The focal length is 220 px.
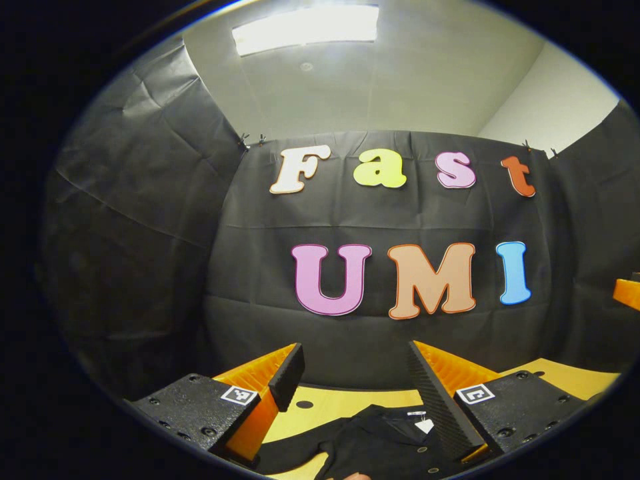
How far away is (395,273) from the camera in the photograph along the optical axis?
2.186 ft

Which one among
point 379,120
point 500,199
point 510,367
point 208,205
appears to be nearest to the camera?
point 510,367

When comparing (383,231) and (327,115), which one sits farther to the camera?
(327,115)

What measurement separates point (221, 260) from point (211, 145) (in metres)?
0.611

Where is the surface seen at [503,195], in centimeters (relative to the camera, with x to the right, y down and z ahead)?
(73.1, -21.8, 60.2)

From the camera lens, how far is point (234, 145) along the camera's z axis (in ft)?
3.303

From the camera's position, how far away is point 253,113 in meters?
1.849

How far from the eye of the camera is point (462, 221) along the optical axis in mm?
651

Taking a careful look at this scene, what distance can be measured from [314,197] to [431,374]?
853 millimetres

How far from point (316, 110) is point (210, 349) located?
2337 millimetres

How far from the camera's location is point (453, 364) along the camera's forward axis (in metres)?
0.087

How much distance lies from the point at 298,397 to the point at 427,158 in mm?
1193

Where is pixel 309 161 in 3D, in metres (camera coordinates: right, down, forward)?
(-0.065, -0.432, 0.970)

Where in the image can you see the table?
(330,404)

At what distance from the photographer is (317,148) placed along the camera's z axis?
99.3 centimetres

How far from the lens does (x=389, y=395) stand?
1.628 ft

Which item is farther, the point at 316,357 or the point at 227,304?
the point at 227,304

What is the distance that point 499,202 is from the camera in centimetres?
60.5
